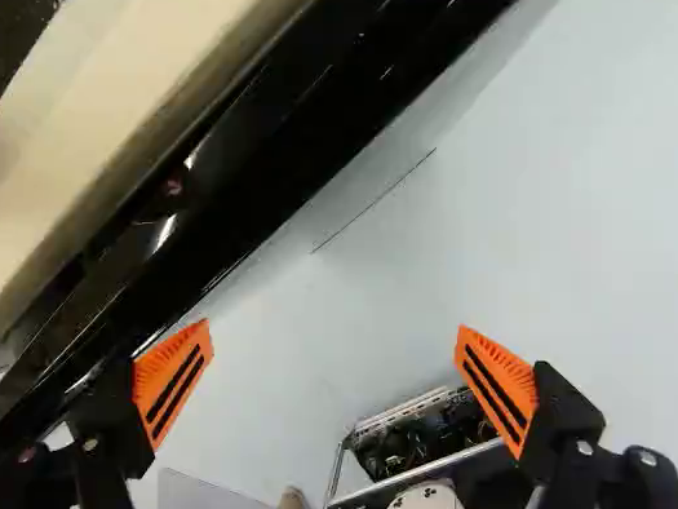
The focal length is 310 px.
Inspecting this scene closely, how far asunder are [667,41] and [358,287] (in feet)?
3.058

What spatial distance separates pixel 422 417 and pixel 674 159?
0.917m

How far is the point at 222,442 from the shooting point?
1.149 meters

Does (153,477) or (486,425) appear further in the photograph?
(153,477)

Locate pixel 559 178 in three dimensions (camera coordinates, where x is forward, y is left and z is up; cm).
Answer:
(78.3, -55.4, 18.9)

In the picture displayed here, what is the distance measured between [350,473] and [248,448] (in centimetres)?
39.6

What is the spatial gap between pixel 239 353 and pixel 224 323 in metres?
0.118

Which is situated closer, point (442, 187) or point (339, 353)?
point (442, 187)

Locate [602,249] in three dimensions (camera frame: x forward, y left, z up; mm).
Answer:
(790, -673, 11)

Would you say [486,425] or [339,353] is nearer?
[486,425]

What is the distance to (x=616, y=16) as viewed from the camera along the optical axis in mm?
698

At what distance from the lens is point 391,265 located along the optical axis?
90.6 centimetres

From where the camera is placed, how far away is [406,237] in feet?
2.901

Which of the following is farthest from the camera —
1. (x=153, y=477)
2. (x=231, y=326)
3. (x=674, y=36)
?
(x=153, y=477)

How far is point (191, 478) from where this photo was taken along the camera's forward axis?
47.85 inches

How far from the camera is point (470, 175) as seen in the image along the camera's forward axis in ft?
2.697

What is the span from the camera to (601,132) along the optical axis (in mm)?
747

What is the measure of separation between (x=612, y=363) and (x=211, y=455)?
1.381 m

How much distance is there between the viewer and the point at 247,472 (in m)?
1.150

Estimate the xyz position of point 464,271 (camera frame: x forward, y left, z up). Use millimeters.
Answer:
(869, -351, -50)

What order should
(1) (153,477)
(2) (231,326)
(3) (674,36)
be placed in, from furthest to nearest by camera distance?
(1) (153,477) → (2) (231,326) → (3) (674,36)

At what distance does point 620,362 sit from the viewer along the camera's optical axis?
0.826 metres

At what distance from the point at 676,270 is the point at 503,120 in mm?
574
